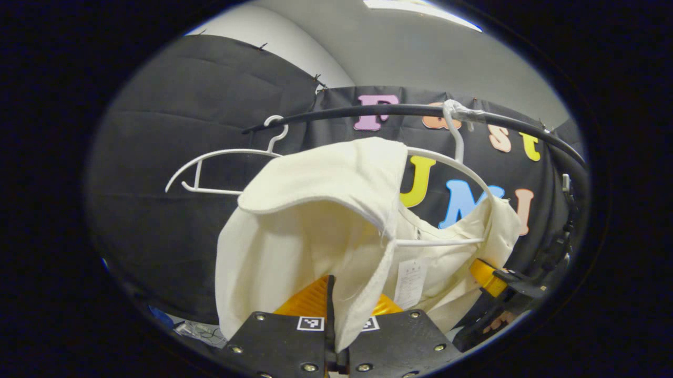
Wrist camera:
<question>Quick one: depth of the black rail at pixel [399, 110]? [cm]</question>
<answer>20.4 centimeters</answer>
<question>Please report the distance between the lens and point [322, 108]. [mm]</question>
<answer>1208 millimeters</answer>
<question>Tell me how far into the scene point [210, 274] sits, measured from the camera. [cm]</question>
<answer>66.1 centimeters</answer>
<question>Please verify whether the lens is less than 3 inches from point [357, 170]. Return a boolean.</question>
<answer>false</answer>
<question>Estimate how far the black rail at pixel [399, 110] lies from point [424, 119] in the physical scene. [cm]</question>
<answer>86.1 centimeters</answer>
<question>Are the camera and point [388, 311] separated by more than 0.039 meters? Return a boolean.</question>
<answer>true</answer>
